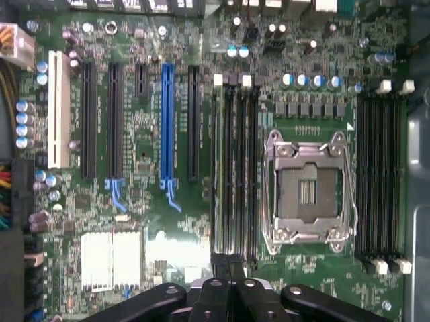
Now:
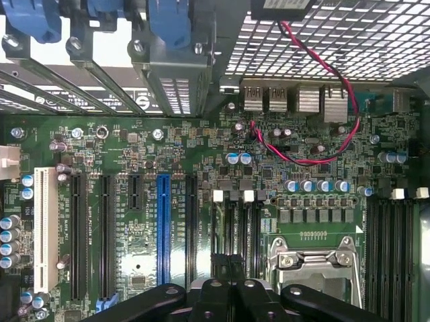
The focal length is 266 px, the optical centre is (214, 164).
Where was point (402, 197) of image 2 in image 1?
[390, 89]
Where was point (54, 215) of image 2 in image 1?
[66, 100]
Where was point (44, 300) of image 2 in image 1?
[57, 180]
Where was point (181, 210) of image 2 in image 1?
[183, 102]
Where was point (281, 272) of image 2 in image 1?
[277, 160]
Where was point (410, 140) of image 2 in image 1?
[398, 45]
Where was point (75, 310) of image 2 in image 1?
[85, 194]
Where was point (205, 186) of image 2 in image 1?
[207, 79]
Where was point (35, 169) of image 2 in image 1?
[50, 53]
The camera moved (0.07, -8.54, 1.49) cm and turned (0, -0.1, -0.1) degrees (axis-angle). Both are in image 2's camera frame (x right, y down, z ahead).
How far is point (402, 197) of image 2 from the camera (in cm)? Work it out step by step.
In image 1: (390, 89)
Lens distortion: small
Without the rotation = (390, 89) rotated by (0, 0.1, 0.1) degrees = (391, 89)
Disparity in y = 89 - 197 = -108 px
Pixels from centre = 89 - 164 = -75 px
Depth = (focal length * move down - pixels from centre * move ahead) / disparity = (266 * (-8.54) - (-75) * 1.49) / (-108) = (-2271.64 - (-111.75)) / (-108) = -2159.89 / (-108) = 20.0 cm
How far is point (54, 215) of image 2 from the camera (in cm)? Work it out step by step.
In image 1: (66, 100)
Lens distortion: small
Without the rotation = (66, 100) rotated by (0, 0.1, 0.1) degrees = (67, 100)
Disparity in y = 100 - 215 = -115 px
Pixels from centre = 100 - 164 = -64 px
Depth = (focal length * move down - pixels from centre * move ahead) / disparity = (266 * (-8.54) - (-64) * 1.49) / (-115) = (-2271.64 - (-95.36)) / (-115) = -2176.28 / (-115) = 18.9 cm
